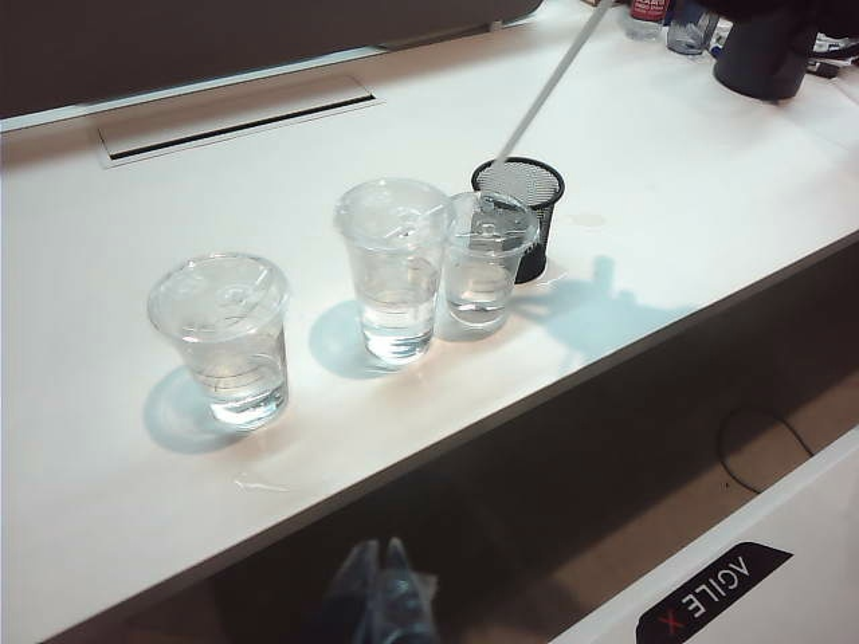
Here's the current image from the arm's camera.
The sideways correction needed to align the end effector with the cup near <219, 305> is 152 millimeters left.
Along the gripper's pointing direction, the cup near <219, 305> lies ahead of the fingertips by 321 millimeters.
